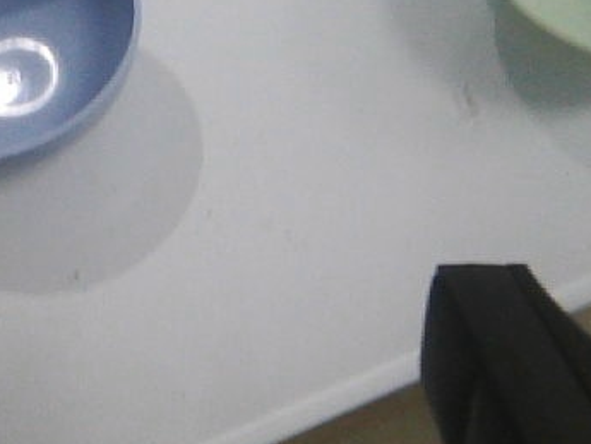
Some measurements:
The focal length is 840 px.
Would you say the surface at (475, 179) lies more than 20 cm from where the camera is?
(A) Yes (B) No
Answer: (A)
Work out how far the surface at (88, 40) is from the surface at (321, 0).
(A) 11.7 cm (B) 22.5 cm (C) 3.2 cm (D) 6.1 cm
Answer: (A)
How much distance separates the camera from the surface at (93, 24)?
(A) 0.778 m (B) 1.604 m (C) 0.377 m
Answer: (C)
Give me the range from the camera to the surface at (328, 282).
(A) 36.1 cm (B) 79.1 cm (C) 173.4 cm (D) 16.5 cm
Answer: (A)
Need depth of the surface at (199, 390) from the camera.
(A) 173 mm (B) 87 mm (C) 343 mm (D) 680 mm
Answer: (C)
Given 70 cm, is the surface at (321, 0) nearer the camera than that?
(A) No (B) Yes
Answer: (B)
